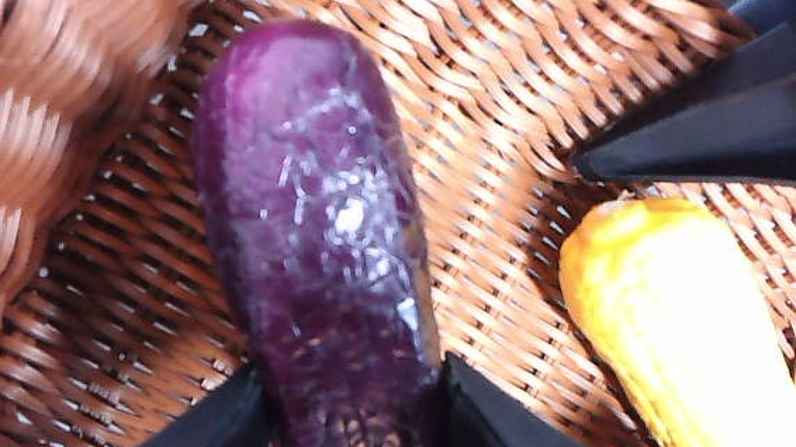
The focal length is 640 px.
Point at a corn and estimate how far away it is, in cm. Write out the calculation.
Location: (684, 343)
Edges: (625, 390), (767, 307)
Size in the image = √((767 - 625)² + (390 - 307)²) = 164 px
Actual size ≈ 4.3 cm
Depth = focal length × actual size / size in the image = 640 × 4.3 / 164 = 16.8 cm
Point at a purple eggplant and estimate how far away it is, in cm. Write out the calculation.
Location: (319, 259)
Edges: (243, 327), (429, 289)
Size in the image = √((429 - 243)² + (327 - 289)²) = 190 px
Actual size ≈ 3.0 cm
Depth = focal length × actual size / size in the image = 640 × 3.0 / 190 = 10.1 cm
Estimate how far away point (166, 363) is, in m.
0.172
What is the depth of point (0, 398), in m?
0.166
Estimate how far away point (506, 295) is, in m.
0.186
